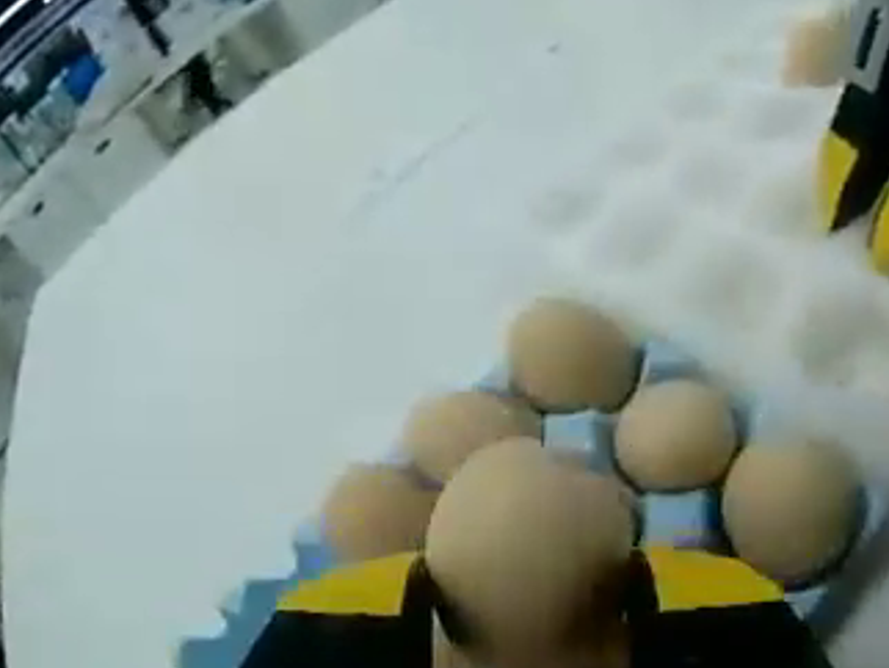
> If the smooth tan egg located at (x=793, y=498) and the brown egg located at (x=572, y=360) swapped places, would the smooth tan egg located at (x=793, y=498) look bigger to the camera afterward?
No.
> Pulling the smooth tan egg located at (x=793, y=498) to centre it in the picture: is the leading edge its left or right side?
Left.
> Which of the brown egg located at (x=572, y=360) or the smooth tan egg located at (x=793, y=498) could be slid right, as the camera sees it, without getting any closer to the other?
The smooth tan egg.
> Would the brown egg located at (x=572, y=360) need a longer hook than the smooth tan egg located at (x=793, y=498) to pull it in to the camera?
Yes.
